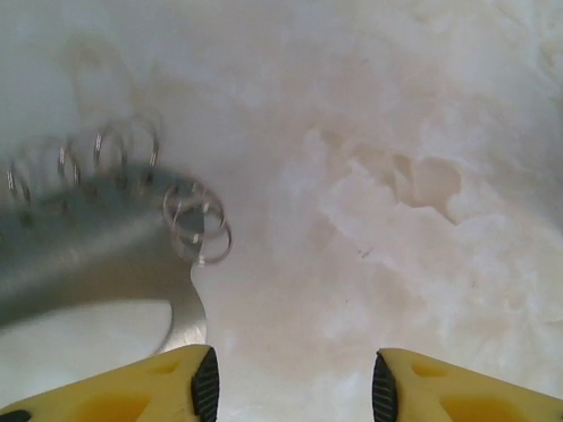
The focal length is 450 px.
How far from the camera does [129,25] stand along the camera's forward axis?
0.157 m

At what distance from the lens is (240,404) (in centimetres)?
16.7

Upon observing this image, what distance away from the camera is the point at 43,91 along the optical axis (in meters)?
0.146

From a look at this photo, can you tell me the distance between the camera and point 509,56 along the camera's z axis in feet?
0.737

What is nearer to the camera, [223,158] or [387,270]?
[223,158]

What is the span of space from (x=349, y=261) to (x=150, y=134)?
0.093m

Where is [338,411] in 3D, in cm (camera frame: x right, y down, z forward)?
(2.3, 8.2, 18.2)

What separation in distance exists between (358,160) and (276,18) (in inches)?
2.62

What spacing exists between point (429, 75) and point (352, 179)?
66mm

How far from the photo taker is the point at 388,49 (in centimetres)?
19.7

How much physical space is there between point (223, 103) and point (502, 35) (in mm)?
154

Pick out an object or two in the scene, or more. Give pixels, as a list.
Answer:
- keyring (51,259)

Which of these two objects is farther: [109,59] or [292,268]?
[292,268]

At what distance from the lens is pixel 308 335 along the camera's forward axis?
7.02 inches

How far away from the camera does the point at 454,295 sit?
0.206 m

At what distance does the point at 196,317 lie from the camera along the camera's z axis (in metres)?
0.162

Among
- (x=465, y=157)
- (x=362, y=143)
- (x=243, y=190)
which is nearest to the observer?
(x=243, y=190)

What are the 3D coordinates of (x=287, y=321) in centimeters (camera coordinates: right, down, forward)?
(0.3, 4.3, 17.5)
